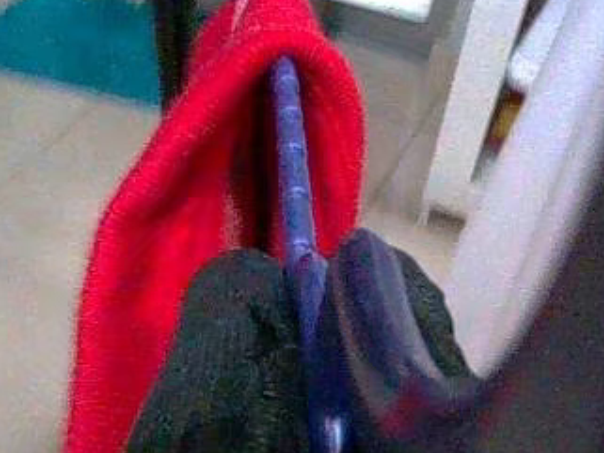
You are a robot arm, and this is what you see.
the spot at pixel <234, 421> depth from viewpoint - 62 mm.
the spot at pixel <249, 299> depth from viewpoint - 76 mm.
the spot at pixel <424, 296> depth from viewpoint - 79 mm.
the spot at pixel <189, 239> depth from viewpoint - 130 mm.
